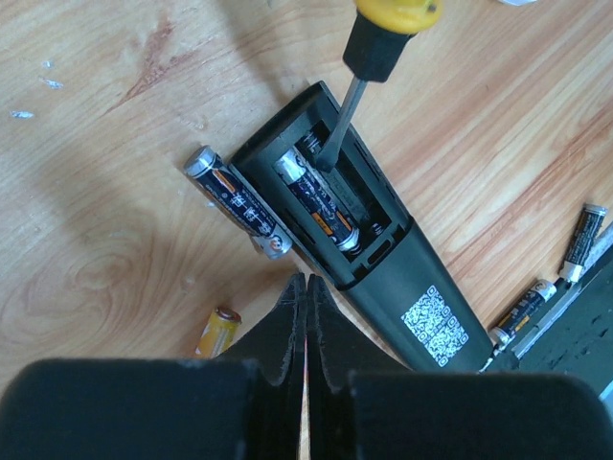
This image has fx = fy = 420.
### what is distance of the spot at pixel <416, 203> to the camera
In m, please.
0.168 m

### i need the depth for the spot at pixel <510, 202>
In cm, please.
19.5 cm

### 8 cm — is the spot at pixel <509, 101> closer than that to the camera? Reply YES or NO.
NO

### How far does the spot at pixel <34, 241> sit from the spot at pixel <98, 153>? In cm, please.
3.0 cm

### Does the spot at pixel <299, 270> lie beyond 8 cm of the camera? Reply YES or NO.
YES

